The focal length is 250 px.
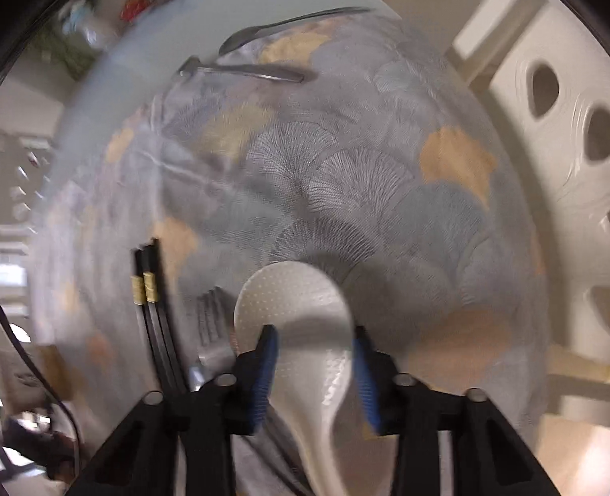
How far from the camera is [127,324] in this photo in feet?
0.527

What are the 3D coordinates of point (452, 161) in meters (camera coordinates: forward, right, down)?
(0.116, 0.083, -0.051)

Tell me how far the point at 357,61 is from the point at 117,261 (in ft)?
0.820

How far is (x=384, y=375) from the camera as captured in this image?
0.076 m

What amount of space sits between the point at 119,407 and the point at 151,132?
0.274 meters

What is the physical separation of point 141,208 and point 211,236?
82 mm

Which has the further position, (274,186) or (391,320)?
(274,186)

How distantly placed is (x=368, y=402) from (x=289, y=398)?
0.056 meters

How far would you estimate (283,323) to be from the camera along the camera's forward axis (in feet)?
0.394

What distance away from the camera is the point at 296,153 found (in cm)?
13.9

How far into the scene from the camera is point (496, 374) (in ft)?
0.310

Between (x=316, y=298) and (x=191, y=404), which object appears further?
(x=316, y=298)

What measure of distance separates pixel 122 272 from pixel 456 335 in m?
0.244

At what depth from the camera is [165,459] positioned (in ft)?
0.132

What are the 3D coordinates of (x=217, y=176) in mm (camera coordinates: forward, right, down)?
(151, -57, -48)

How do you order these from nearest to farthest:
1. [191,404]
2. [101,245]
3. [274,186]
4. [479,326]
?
[191,404] < [479,326] < [274,186] < [101,245]

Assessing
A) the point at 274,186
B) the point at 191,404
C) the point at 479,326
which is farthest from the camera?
the point at 274,186

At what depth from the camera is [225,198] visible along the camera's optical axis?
147 mm

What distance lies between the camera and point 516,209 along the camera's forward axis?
10.7 centimetres

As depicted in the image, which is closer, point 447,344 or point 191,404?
point 191,404

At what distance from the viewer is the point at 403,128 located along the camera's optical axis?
0.125 m

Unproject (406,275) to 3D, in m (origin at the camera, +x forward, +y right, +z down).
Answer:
(0.116, 0.051, 0.013)

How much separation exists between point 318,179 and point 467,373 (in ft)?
0.450
